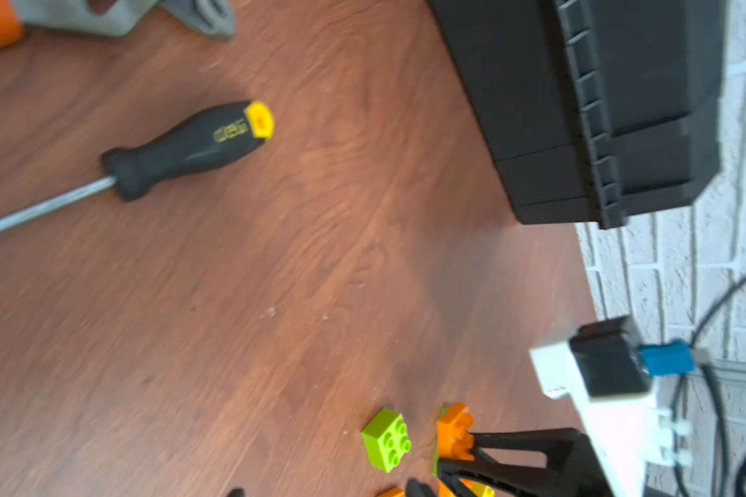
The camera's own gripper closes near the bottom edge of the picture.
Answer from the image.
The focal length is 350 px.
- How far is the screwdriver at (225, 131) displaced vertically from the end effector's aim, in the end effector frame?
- Should be 7.8 centimeters up.
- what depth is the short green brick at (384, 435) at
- Somewhere near 27.3 centimeters.
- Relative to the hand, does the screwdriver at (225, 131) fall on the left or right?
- Hmm, left.
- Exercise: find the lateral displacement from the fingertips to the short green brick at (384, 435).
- Looks like 3.9 centimeters to the right.
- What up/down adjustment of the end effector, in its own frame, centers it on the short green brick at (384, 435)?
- Move 12.7 centimeters down.
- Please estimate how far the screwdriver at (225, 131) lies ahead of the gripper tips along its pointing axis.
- The screwdriver at (225, 131) is 13.0 centimeters ahead.
